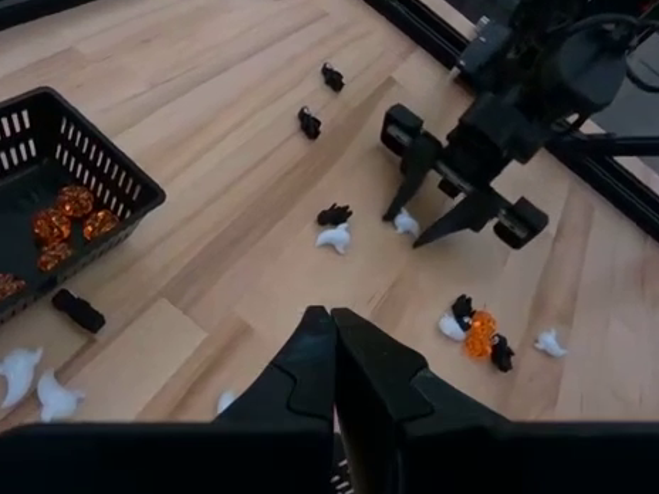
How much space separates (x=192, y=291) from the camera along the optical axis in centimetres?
32.0

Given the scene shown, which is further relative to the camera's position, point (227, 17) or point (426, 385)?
point (227, 17)

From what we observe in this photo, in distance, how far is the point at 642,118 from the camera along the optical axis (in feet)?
11.354

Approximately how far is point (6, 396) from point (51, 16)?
0.331m

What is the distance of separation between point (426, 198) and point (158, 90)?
0.285 meters

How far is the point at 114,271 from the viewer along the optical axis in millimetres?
302

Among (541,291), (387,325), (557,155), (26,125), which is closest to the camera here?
(26,125)

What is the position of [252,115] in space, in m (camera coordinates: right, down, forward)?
(-0.075, -0.126, 0.439)

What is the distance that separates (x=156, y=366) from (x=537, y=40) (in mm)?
433

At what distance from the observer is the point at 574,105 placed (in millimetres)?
392

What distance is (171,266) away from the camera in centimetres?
32.2

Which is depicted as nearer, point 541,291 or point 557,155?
point 541,291

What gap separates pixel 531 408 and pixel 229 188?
32.3cm

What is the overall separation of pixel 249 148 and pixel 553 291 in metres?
0.354

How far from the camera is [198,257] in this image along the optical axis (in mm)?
336

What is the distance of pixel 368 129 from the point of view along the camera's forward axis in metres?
0.509

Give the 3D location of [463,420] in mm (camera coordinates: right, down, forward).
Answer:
(17, 22, 59)

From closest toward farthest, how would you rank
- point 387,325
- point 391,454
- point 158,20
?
point 391,454 → point 387,325 → point 158,20

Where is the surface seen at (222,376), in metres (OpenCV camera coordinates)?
(-0.071, 0.086, 0.299)

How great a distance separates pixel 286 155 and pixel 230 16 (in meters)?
0.198

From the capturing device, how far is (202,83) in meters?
0.432

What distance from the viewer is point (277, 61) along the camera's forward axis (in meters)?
0.499

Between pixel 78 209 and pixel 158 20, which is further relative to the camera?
pixel 158 20
